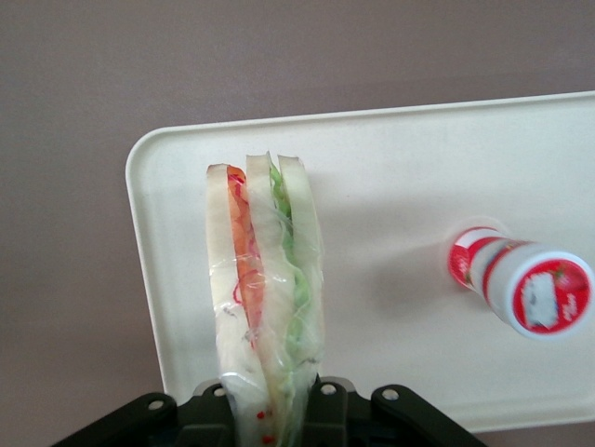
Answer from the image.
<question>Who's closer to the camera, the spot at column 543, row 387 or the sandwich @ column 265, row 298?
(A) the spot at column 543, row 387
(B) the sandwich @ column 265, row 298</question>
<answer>(B)</answer>
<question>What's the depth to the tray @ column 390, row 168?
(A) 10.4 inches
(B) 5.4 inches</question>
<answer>(A)</answer>
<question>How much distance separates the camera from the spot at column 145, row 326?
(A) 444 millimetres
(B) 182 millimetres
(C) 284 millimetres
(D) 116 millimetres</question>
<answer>(C)</answer>
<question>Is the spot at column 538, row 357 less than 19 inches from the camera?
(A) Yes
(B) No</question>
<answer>(A)</answer>
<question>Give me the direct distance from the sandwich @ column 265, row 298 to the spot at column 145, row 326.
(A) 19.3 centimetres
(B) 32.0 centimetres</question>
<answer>(A)</answer>
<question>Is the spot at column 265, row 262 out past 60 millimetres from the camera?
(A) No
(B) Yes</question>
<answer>(B)</answer>
